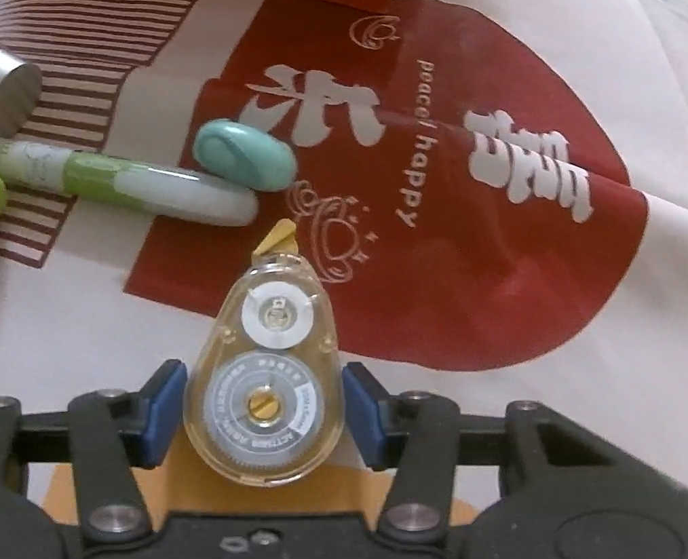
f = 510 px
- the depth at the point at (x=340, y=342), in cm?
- ~18.0 centimeters
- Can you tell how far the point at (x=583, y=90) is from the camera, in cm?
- ~26.3 centimeters
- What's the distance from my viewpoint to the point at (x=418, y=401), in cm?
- ~10.0 centimeters
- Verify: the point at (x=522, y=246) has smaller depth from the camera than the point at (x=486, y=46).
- Yes
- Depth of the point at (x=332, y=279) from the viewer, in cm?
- ~18.9 centimeters
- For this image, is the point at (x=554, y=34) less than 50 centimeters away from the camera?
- Yes
